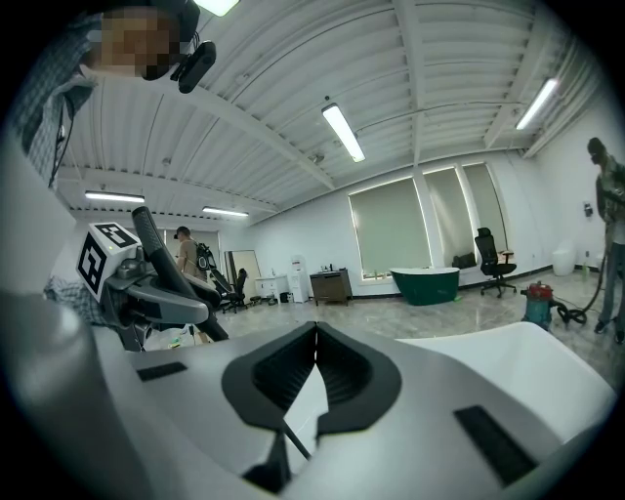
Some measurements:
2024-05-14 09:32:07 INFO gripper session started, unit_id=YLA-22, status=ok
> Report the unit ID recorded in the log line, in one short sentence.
The unit ID is YLA-22.
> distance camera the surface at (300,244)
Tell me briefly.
Roughly 4.31 metres from the viewpoint.
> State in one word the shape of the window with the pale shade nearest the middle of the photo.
Rectangular
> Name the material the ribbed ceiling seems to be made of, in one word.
Metal
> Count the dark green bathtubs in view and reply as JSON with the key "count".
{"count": 1}
